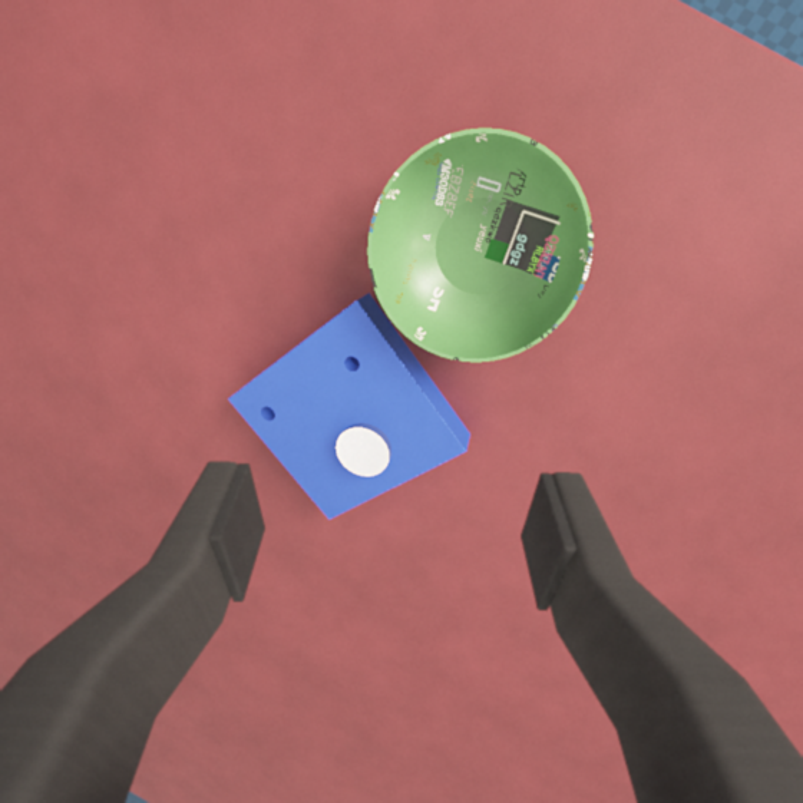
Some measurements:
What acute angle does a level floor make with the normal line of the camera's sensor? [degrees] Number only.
62

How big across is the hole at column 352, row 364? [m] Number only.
0.01

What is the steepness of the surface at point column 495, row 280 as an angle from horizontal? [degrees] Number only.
0

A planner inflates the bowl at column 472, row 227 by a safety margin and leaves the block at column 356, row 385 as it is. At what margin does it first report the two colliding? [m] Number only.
0.02

